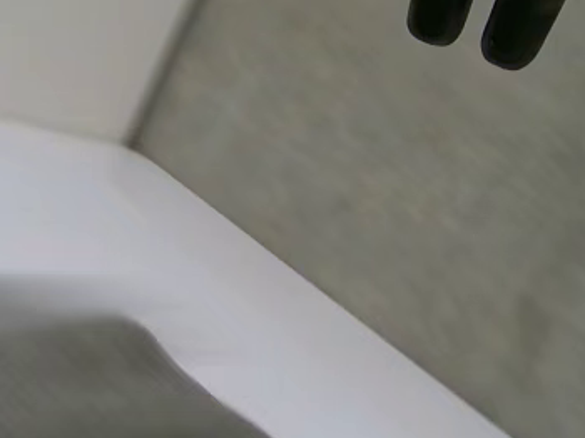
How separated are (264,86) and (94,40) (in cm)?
23.0

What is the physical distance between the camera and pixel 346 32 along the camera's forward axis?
2.573 feet

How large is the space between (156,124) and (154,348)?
1.803 feet

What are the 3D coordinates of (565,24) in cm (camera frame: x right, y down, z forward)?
(26.4, -18.9, 65.2)

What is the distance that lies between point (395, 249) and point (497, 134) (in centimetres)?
16.1

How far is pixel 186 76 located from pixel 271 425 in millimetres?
598

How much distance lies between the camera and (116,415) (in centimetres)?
36.9

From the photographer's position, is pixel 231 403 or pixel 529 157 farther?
pixel 529 157

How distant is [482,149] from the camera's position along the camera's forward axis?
27.16 inches

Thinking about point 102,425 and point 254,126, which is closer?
point 102,425

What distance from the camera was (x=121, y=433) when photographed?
0.356 m

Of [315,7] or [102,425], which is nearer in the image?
[102,425]

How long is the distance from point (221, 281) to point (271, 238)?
188 millimetres

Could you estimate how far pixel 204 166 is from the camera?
890 millimetres

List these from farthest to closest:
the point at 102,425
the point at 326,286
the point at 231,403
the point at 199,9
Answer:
the point at 199,9 > the point at 326,286 > the point at 231,403 > the point at 102,425

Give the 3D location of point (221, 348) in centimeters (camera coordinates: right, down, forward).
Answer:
(-5.6, 10.0, 51.0)

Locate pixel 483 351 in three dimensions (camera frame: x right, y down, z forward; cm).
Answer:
(19.0, 13.2, 67.5)

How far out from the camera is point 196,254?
67.0 centimetres

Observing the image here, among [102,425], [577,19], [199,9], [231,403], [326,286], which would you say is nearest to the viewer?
[102,425]

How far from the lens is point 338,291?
76.4cm

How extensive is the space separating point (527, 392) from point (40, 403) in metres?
0.476

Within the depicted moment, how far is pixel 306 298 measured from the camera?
722mm

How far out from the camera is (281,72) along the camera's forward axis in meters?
0.833
